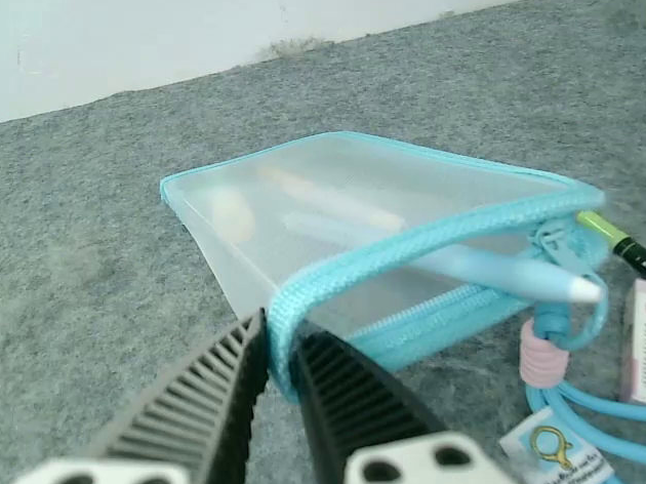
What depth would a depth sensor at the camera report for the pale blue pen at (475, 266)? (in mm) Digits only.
132
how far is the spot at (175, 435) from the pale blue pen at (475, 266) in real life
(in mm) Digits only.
91
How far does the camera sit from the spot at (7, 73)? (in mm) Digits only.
368
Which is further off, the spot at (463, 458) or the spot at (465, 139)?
spot at (465, 139)
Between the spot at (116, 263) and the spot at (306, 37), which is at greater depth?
spot at (306, 37)
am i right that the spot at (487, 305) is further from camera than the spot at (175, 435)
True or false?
true
